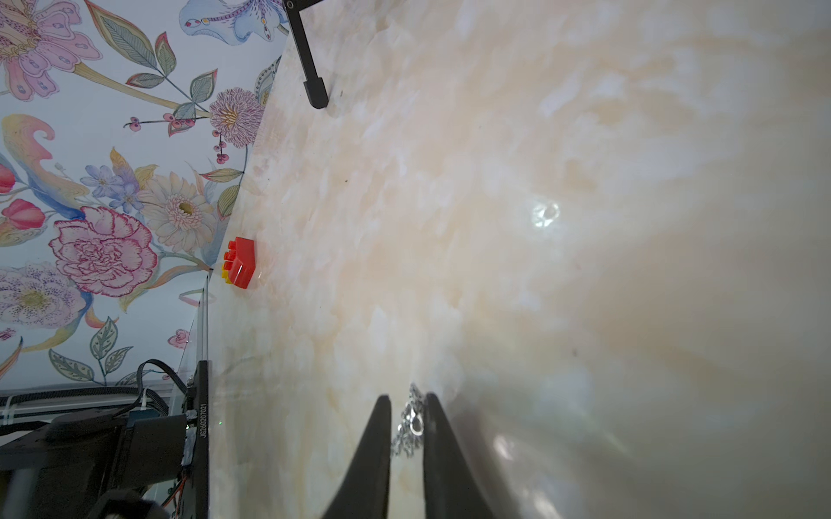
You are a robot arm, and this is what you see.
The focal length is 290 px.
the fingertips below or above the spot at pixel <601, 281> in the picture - below
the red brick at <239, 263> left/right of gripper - left
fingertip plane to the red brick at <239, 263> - 213 millimeters
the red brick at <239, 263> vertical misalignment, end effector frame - down by 66 millimeters
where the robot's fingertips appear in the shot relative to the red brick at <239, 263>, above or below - below
